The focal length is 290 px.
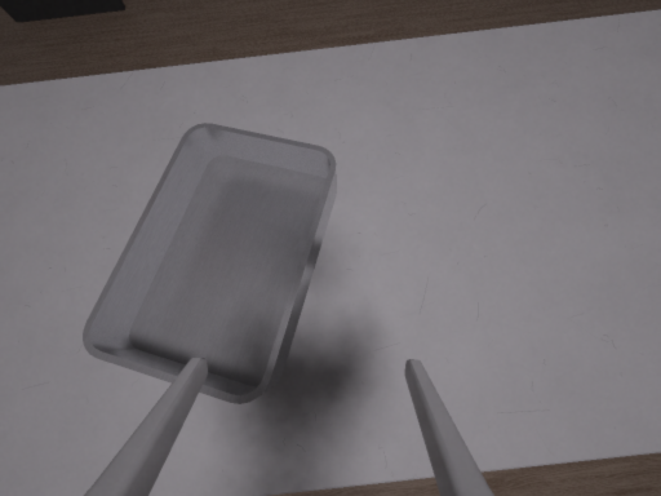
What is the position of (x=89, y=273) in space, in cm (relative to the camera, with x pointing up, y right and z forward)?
(-3.0, -28.7, 34.4)

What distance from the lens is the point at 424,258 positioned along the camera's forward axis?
1.095ft

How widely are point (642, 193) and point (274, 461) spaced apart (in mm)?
514

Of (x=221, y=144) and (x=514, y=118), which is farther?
(x=514, y=118)

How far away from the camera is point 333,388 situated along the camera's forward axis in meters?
0.295

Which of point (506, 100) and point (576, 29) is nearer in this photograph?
point (506, 100)

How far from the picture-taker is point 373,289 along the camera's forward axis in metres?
0.325

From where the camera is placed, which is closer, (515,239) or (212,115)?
(515,239)

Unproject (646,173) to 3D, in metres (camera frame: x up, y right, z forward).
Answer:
(0.092, 0.390, 0.357)

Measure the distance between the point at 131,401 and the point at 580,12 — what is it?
7.643 ft

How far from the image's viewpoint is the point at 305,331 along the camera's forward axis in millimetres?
313

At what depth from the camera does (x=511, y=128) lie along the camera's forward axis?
385 mm

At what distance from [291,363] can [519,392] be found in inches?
9.10

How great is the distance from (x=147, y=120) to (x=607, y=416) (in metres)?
0.645

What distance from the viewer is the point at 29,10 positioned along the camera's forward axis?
5.143 feet

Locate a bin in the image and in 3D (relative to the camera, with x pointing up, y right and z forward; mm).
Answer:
(218, 262), at (-17, -131, 339)

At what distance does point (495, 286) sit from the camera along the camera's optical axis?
32.1 cm

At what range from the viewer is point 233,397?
245mm
